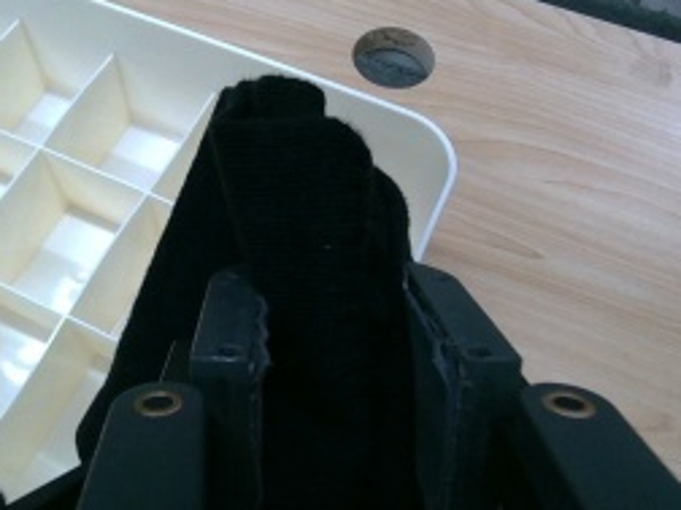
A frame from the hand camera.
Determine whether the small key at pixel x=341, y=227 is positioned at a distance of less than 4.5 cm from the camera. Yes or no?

I can't find the small key in this picture.

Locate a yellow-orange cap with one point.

I don't see the yellow-orange cap anywhere in the frame.

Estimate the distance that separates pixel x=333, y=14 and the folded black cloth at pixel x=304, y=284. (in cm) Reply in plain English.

approx 32.6 cm

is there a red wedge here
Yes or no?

No

